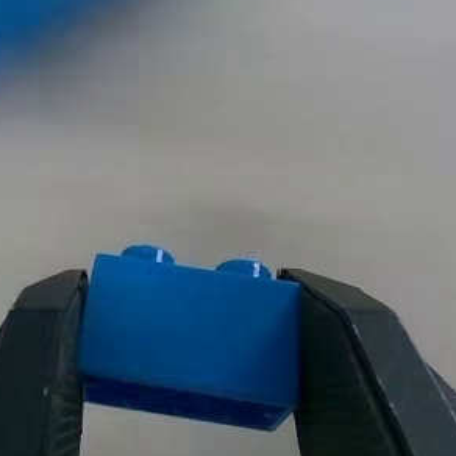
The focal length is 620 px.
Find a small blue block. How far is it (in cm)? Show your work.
Pixel: (189, 338)
Edges: (83, 321), (298, 351)
Size in the image = √((298 − 83)² + (351 − 321)²) = 217 px
Actual size ≈ 3.1 cm
Depth = focal length × actual size ÷ size in the image = 620 × 3.1 ÷ 217 = 8.9 cm
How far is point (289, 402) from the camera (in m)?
0.09
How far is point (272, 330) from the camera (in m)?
0.09
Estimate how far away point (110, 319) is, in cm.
8.9
